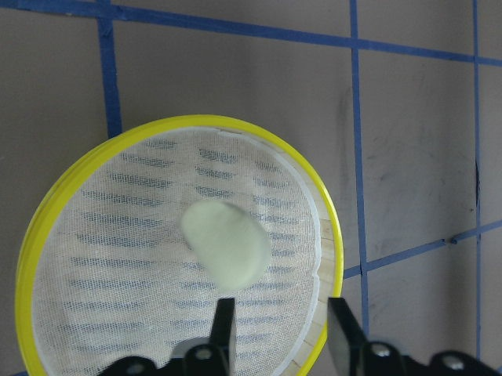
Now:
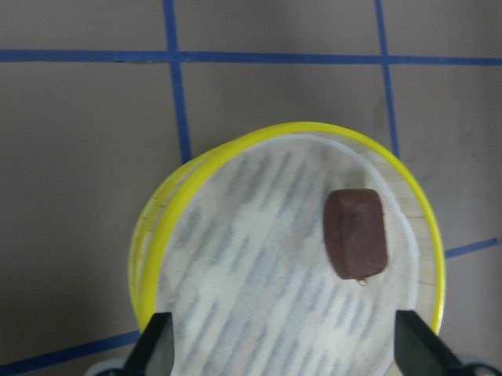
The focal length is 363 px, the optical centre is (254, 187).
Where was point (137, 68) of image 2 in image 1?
[51, 21]
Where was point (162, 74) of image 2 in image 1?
[88, 32]
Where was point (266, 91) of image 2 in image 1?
[221, 67]
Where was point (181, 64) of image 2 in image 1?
[114, 22]
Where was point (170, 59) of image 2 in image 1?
[99, 15]
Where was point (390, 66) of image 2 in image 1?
[359, 51]
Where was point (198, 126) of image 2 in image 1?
[134, 105]
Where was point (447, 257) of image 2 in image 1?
[397, 260]
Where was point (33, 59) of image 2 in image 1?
out of view
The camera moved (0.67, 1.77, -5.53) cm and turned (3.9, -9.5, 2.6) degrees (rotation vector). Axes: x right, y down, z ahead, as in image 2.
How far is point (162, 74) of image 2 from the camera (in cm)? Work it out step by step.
Match in image 1: (88, 32)
Lens distortion: small
Without the rotation = (88, 32) rotated by (-3.9, 9.5, -2.6) degrees = (154, 74)
Parallax in x = 154 − 162 = -8 px, too small to triangulate
Depth ≈ 31.9 cm
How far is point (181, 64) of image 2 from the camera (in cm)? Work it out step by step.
Match in image 1: (114, 22)
Lens distortion: small
Without the rotation = (114, 22) rotated by (-3.9, 9.5, -2.6) degrees = (176, 63)
Parallax in x = 176 − 181 = -5 px, too small to triangulate
Depth ≈ 32.6 cm
